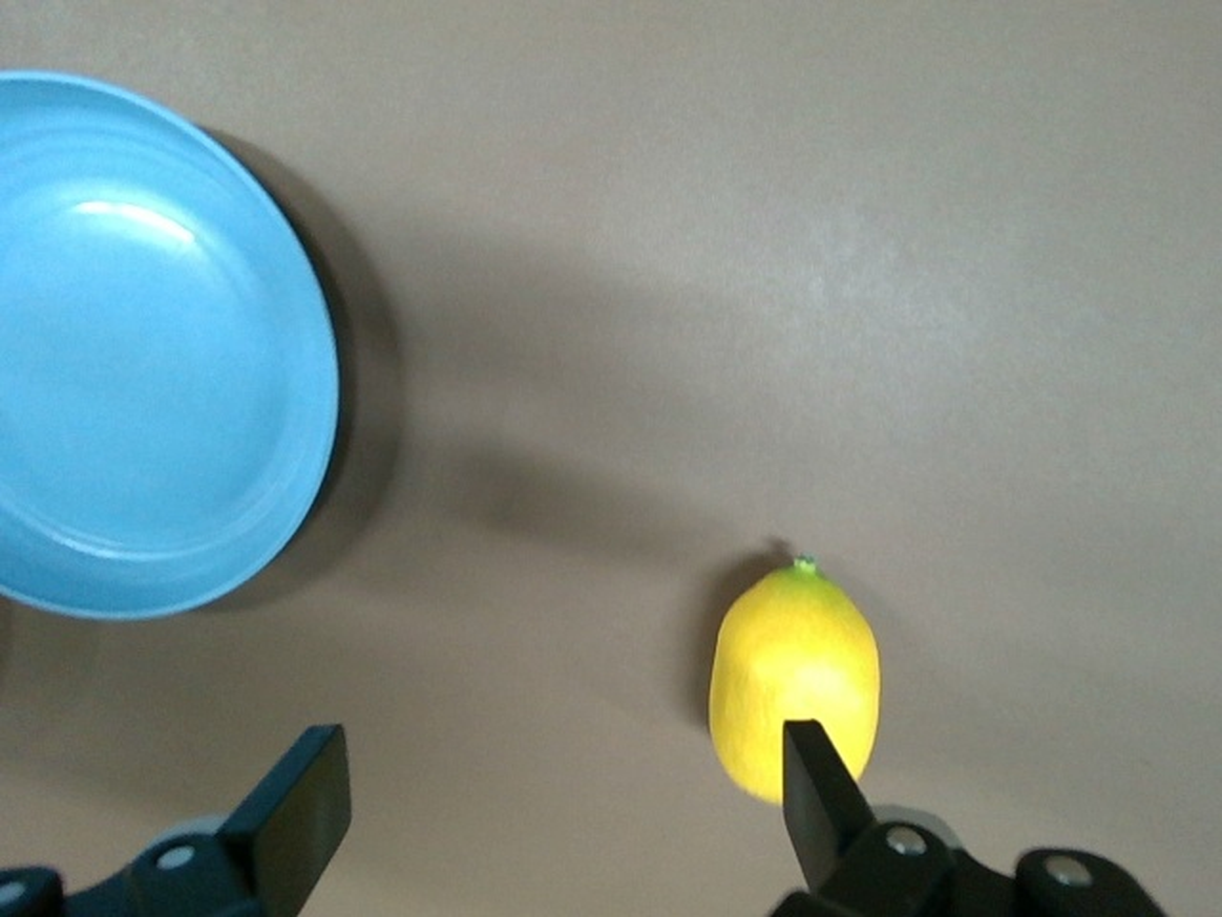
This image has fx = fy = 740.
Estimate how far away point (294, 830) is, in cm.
12.4
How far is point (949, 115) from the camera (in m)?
0.258
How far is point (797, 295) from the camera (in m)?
0.274
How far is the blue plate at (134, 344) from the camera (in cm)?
26.9
